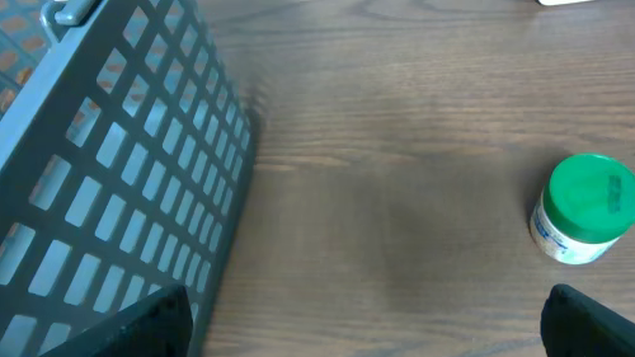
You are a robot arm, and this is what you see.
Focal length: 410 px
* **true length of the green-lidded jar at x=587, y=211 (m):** 0.098
